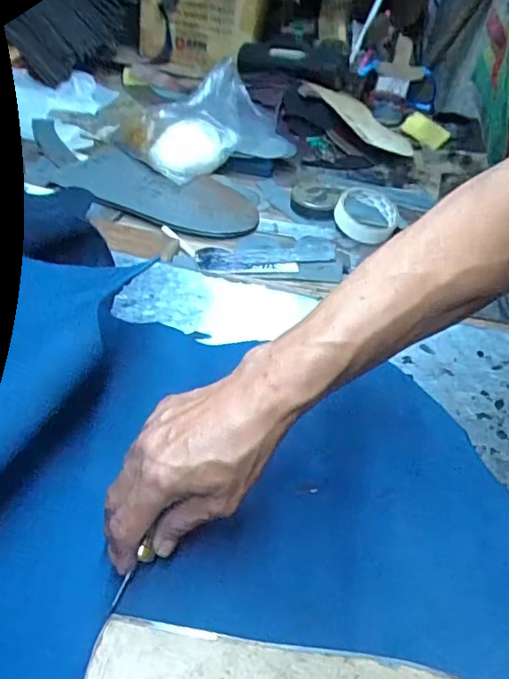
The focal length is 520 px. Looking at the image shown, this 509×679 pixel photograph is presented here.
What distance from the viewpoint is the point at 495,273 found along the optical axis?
323mm

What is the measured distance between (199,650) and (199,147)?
2.287ft

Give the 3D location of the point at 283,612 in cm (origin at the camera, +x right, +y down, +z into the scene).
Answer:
(1.9, 18.2, 34.5)

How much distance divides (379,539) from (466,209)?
0.806ft

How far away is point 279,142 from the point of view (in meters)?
0.860

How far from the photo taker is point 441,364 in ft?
1.685

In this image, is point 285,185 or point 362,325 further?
point 285,185

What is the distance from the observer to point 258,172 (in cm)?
82.7

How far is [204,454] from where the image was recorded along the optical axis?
307 millimetres

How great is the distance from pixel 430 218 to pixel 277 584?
26.7cm

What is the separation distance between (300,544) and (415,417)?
15.8cm

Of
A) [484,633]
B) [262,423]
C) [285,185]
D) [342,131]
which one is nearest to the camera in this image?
[262,423]

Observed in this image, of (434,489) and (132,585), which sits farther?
(434,489)

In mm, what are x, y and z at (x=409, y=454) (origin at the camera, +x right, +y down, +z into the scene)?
(131, 97, 439)

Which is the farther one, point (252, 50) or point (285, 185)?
point (252, 50)

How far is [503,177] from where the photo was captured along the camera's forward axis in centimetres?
32.0

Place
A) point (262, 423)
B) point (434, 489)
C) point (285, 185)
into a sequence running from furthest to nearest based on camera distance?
point (285, 185) > point (434, 489) > point (262, 423)

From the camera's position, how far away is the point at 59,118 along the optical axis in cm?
88.3

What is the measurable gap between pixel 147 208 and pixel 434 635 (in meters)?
0.580

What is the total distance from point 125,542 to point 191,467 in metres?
0.064

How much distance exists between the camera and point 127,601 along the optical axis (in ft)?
1.120

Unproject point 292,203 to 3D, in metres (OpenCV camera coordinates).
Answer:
(0.054, -0.194, 0.740)

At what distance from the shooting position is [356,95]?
100.5 cm
